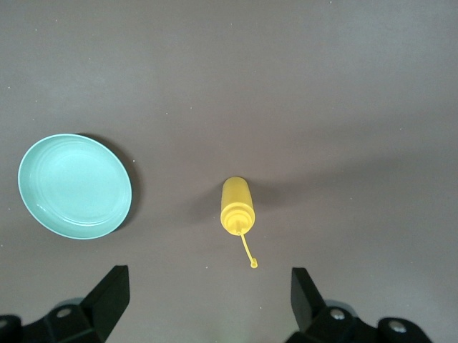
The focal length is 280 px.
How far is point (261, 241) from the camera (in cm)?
54.5
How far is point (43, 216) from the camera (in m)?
0.508
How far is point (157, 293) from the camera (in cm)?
57.8
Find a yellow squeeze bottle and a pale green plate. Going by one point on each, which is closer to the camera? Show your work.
Yellow squeeze bottle: pixel (237, 212), depth ≈ 37.3 cm
Pale green plate: pixel (75, 189), depth ≈ 50.6 cm
Depths: 37.3 < 50.6
Answer: yellow squeeze bottle
